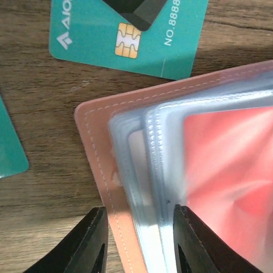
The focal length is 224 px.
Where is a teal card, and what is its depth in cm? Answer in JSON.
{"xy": [126, 34], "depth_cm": 8.0}
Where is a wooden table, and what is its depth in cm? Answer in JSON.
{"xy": [40, 227], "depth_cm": 9.9}
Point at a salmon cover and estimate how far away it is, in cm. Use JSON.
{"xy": [97, 148], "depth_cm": 9.0}
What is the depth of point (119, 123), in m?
0.081
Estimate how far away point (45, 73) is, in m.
0.078
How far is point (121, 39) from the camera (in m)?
0.080
